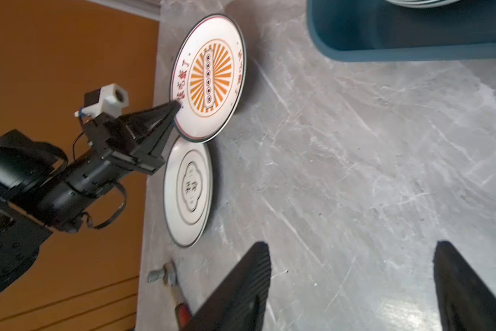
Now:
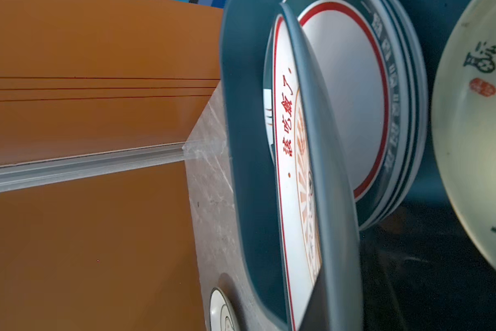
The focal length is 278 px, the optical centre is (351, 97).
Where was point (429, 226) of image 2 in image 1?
out of view
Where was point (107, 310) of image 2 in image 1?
[38, 134]
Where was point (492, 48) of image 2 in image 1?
out of view
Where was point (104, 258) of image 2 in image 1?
[44, 80]
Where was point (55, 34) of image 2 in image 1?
out of view
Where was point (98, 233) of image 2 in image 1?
[43, 51]
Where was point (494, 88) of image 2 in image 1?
out of view
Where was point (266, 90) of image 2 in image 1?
out of view
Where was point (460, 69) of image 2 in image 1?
out of view
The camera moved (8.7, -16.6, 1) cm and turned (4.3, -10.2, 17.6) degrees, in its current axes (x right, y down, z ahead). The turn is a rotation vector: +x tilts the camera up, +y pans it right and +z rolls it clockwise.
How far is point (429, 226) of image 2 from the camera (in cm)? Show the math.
Match in image 1: out of view, so can't triangulate
Estimated depth ≈ 17.8 cm
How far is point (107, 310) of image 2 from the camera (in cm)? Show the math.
Match in image 1: (38, 134)
Lens distortion: small, but non-square pixels can throw off triangulation
Estimated depth ≈ 62.1 cm
